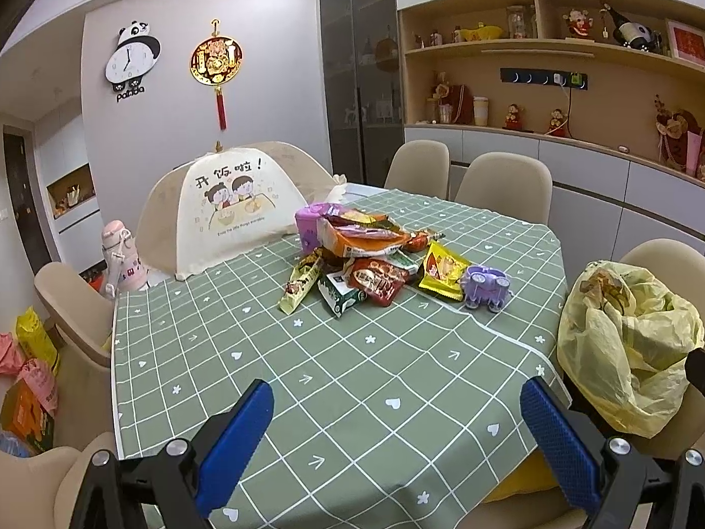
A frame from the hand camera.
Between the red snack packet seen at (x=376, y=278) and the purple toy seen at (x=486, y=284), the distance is sixteen centimetres.
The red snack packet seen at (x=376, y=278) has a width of eight centimetres.
